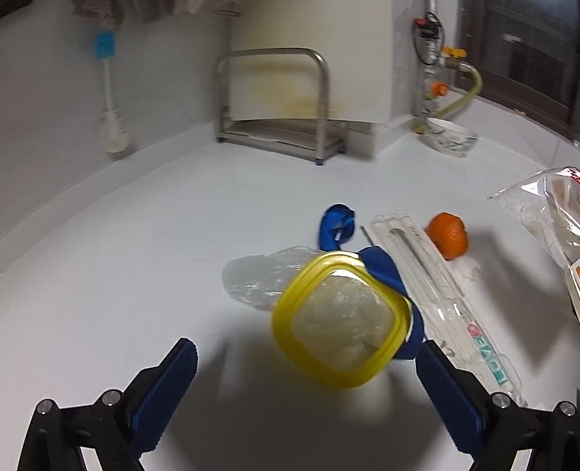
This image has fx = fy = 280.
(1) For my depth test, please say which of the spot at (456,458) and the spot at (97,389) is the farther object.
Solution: spot at (97,389)
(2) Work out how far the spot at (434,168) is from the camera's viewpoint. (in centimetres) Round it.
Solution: 41
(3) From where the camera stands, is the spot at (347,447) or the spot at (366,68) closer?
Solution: spot at (347,447)
